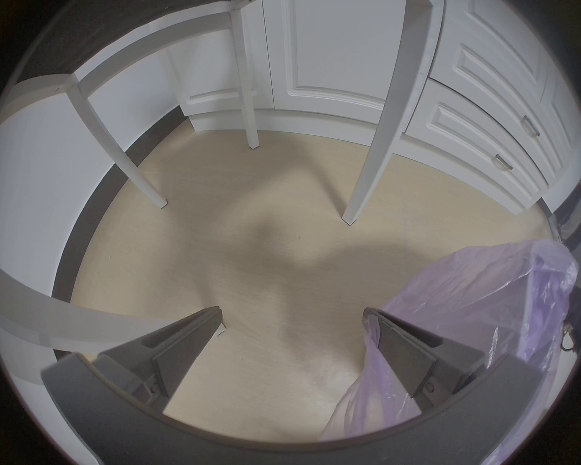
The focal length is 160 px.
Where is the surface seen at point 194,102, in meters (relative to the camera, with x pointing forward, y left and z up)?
(0.414, 0.354, 0.480)

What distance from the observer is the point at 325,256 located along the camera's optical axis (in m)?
0.291

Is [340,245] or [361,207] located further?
[340,245]

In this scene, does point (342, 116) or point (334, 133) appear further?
point (334, 133)

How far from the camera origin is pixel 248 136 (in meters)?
0.422

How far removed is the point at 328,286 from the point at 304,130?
48.2 cm

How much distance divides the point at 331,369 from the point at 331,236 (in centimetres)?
24.2

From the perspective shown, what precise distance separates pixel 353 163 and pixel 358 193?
0.222 meters

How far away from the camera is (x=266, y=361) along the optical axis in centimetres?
21.0

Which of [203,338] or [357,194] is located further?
[357,194]

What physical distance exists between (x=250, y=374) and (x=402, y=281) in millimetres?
321

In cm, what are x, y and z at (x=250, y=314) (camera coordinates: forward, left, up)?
(25.0, 7.0, -14.1)

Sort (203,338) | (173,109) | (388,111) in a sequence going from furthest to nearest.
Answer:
1. (173,109)
2. (388,111)
3. (203,338)

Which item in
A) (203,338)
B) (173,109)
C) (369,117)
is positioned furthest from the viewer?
(173,109)

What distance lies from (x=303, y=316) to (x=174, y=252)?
311 mm

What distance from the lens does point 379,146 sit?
0.160 metres

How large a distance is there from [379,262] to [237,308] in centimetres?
28.0

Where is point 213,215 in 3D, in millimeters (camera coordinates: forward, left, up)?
(347, 181, 41)

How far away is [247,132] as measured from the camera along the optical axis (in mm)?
411

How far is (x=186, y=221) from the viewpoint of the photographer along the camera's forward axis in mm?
344

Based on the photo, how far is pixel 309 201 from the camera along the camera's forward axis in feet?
1.151

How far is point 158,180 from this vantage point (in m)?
0.429

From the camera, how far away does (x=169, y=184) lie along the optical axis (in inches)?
16.29
